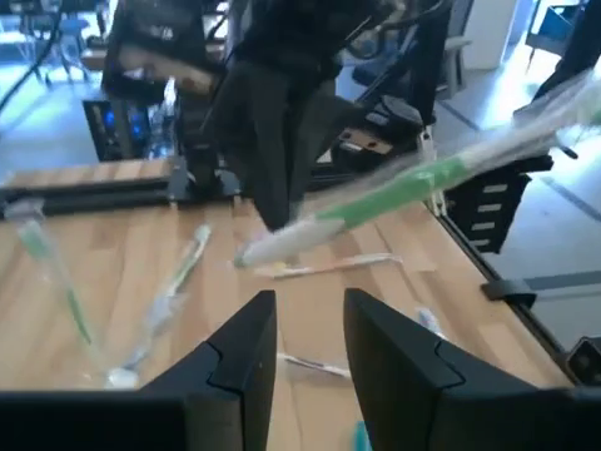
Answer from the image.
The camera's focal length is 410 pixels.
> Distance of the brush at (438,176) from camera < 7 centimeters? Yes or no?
No.
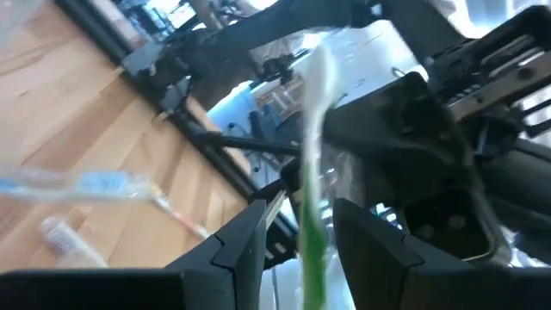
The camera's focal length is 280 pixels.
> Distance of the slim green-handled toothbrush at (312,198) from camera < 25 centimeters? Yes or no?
Yes.
